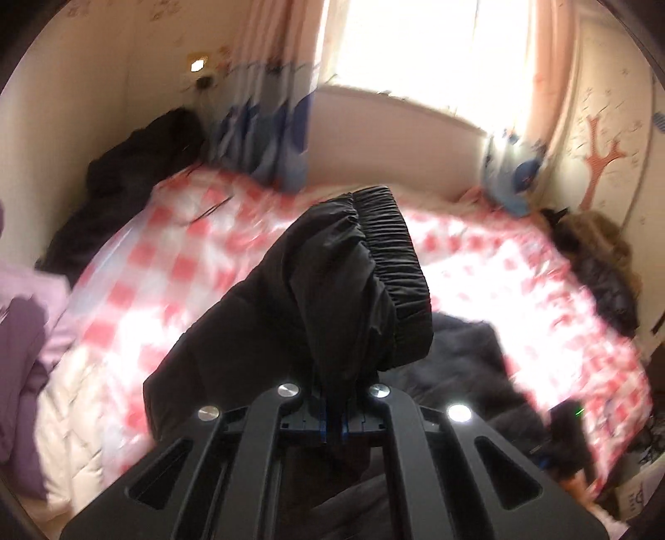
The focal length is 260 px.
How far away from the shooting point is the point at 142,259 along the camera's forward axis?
42.9 centimetres

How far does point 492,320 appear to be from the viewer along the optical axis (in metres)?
0.593

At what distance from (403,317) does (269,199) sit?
0.717 meters

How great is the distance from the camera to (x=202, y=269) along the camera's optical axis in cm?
50.7

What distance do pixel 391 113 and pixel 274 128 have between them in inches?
18.22

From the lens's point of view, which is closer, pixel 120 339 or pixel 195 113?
pixel 120 339

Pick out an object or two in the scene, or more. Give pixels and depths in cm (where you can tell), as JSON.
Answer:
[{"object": "checked bedspread", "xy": [166, 257], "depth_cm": 46.9}, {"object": "window", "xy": [419, 49]}]

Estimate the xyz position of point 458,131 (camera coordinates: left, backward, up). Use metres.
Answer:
(-0.553, -0.908, 0.657)

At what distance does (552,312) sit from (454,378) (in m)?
0.581

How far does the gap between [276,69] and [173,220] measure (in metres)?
0.549

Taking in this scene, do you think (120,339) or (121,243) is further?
(121,243)

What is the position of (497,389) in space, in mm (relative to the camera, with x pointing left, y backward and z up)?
(-286, -351, -198)

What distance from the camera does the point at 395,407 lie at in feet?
0.243

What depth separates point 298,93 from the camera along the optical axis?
62.6cm

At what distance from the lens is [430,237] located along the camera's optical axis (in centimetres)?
76.8

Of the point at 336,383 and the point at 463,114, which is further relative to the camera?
the point at 463,114

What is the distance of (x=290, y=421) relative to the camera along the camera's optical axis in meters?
0.077

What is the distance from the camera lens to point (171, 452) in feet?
0.154
